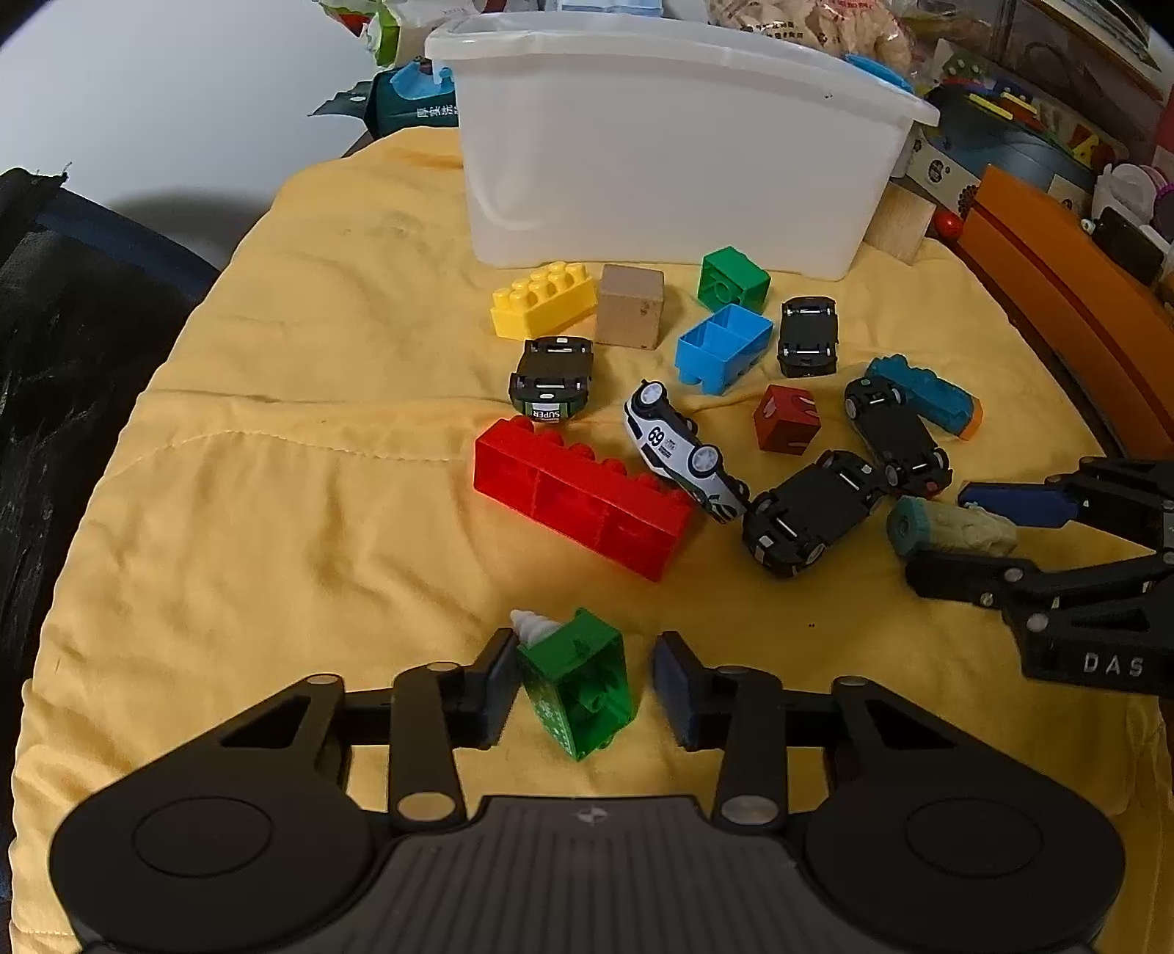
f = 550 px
### What's the actual width across the wooden cube in cm? No need to be exact.
3 centimetres or so.

### Which is nearer to the camera, would you say: the white plastic bin or the green block?
It looks like the green block is nearer.

### Of the yellow blanket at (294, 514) and the yellow brick at (544, 298), which lies nearer to the camera?
Going with the yellow blanket.

### distance from camera to the blue brick at (723, 349) in cm? No need to be exact.
The depth is 23 centimetres.

